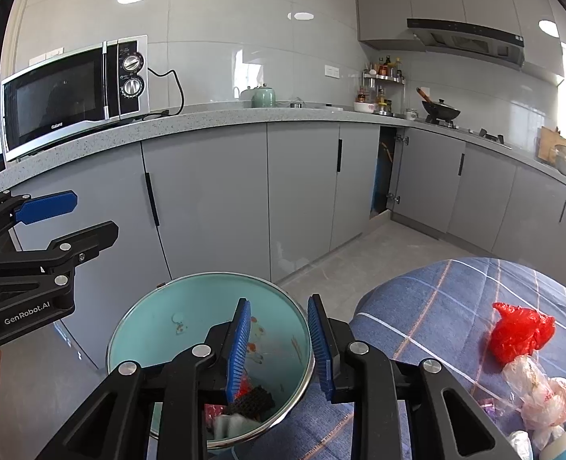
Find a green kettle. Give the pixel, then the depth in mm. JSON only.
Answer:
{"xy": [263, 97], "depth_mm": 1224}

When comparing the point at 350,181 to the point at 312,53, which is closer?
the point at 350,181

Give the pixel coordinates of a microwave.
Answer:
[71,95]

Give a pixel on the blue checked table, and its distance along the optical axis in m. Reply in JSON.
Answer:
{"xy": [419, 320], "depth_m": 0.219}

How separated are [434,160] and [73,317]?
203.8 cm

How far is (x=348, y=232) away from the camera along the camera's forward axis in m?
1.39

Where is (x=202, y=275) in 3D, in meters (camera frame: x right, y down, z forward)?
(-0.107, 0.060, 0.313)

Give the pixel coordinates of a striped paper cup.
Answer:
[563,451]

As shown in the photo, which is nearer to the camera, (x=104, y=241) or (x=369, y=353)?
(x=369, y=353)

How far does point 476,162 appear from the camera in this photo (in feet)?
3.92

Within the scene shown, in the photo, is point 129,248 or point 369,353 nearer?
point 369,353

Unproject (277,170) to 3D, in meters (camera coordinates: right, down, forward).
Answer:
(-0.020, -0.208, 0.854)

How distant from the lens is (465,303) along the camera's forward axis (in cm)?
23.3

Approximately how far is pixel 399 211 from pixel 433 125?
2.375 ft

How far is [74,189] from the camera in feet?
1.40

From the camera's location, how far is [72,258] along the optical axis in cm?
9.9

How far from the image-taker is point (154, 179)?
22.57 inches

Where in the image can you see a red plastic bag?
(520, 332)

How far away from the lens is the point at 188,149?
0.61 meters

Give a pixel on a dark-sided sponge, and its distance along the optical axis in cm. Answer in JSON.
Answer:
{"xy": [251, 406], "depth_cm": 30.4}

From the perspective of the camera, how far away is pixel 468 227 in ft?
4.51

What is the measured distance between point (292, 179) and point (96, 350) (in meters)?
0.95

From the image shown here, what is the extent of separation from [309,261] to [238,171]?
653mm
